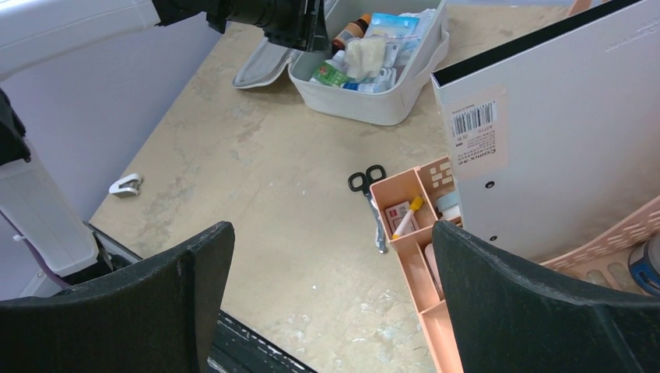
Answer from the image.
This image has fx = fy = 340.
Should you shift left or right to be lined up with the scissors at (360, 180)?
right
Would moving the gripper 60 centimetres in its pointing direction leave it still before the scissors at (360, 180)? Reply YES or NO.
NO
